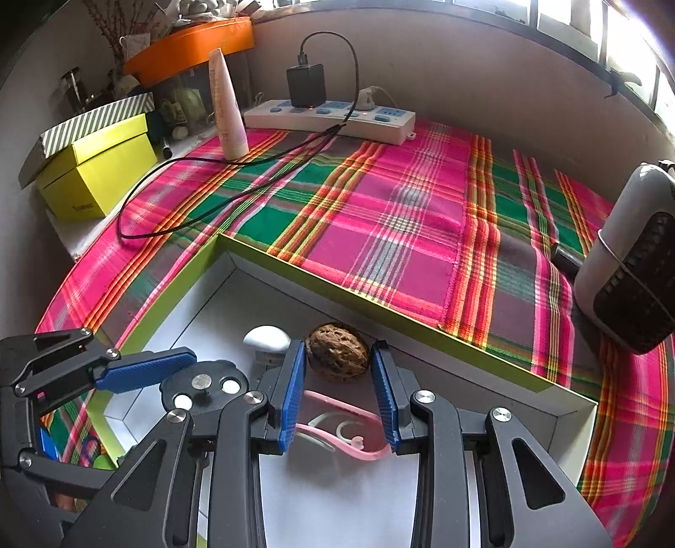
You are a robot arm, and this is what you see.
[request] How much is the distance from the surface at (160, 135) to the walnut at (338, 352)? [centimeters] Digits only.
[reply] 52.6
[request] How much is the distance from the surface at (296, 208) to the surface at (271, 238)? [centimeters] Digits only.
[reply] 3.9
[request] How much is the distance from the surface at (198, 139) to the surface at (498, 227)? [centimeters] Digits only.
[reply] 46.2
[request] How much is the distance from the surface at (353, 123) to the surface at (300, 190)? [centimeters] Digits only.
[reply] 13.3
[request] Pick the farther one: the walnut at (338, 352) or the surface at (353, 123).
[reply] surface at (353, 123)
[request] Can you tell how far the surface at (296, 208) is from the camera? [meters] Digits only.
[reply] 0.210
